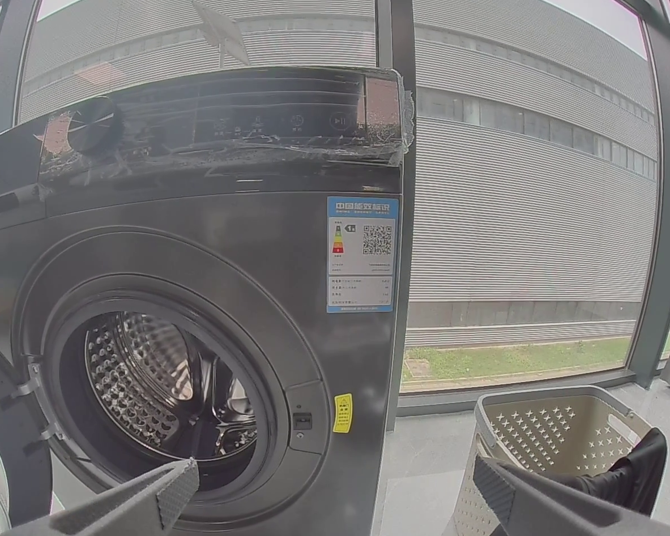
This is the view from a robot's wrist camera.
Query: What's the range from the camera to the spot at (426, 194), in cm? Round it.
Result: 93
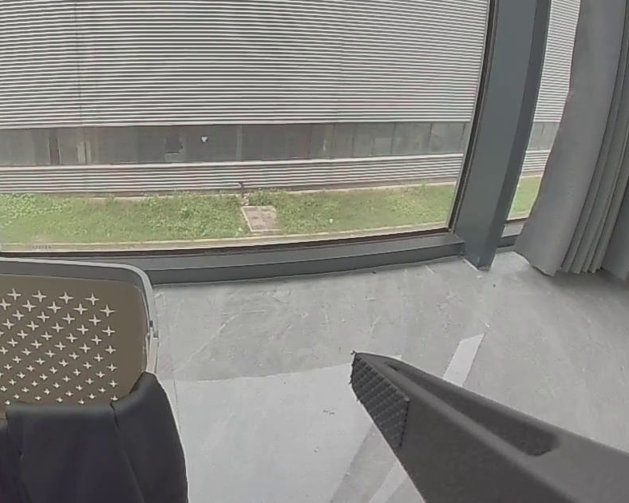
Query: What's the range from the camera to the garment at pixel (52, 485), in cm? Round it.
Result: 33
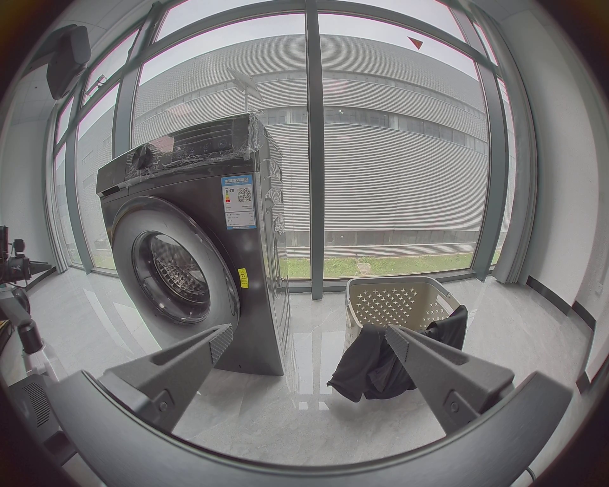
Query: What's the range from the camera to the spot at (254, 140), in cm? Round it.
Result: 28
